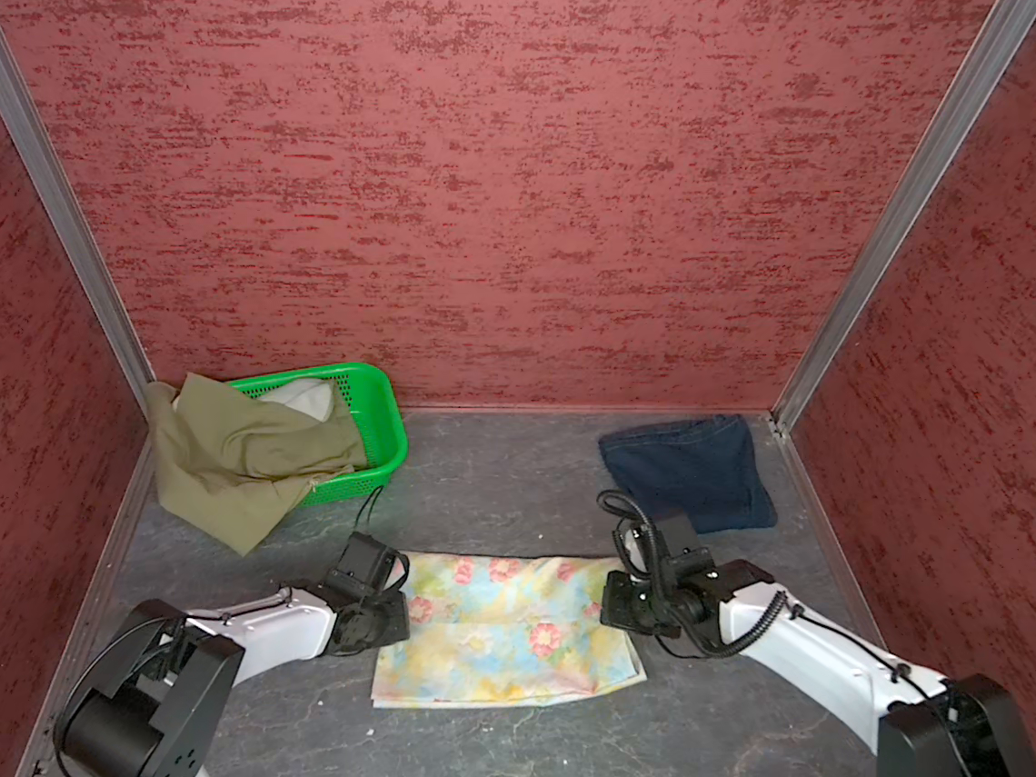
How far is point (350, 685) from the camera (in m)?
0.91
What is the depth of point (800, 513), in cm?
111.3
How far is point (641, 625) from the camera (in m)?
0.80
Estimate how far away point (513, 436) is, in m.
1.21
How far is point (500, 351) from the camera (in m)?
1.17
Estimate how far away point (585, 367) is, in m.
1.20
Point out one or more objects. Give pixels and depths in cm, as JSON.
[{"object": "blue denim skirt", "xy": [721, 470], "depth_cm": 111.0}, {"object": "olive green skirt", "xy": [233, 463], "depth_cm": 114.1}]
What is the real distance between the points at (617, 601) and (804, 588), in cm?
40.1
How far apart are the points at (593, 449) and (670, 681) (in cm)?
43.7
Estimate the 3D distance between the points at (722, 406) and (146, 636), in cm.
112.9
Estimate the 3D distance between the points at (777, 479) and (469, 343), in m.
0.59
